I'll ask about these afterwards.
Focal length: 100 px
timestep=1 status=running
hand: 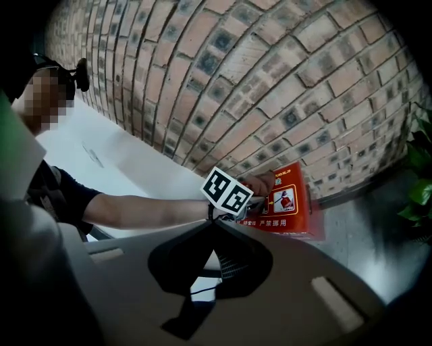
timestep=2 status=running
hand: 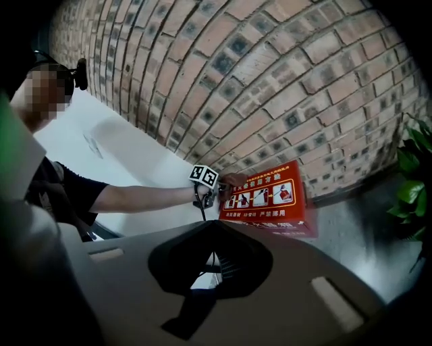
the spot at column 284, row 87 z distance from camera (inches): 7.2
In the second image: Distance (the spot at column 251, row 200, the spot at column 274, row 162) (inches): 7.1
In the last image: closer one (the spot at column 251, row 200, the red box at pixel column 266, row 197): red box at pixel column 266, row 197
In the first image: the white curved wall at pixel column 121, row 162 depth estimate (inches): 16.1
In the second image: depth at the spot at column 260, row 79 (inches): 7.5
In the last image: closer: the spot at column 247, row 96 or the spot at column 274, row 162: spot at column 247, row 96
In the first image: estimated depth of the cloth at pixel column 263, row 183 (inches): 12.0
